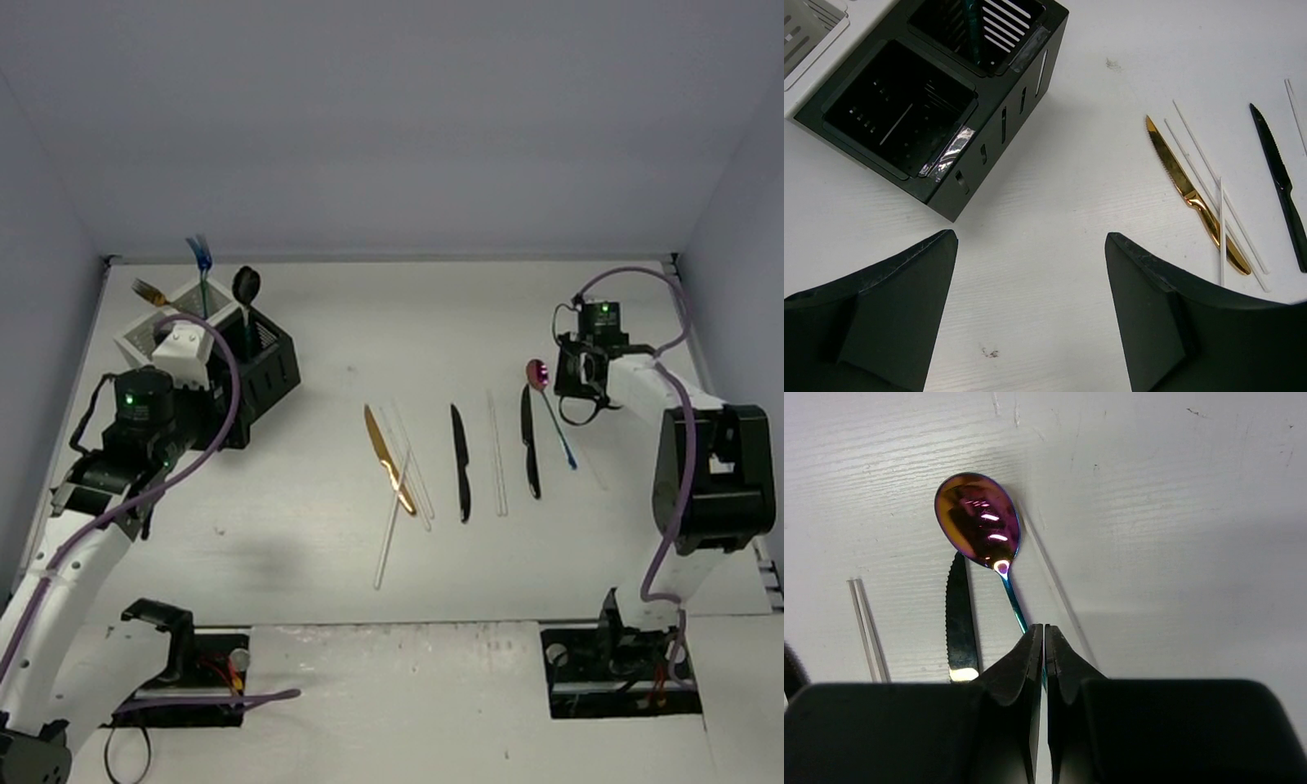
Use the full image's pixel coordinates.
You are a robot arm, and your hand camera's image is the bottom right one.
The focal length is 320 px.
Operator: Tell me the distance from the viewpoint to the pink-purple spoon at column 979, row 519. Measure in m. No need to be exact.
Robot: 0.15 m
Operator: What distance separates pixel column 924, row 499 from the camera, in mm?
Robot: 178 mm
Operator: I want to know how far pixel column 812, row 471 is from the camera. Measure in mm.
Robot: 179 mm
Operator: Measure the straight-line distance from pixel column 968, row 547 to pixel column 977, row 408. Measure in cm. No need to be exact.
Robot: 7 cm
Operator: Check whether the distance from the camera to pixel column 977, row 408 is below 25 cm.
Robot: Yes
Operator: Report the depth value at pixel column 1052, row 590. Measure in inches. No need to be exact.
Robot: 7 in
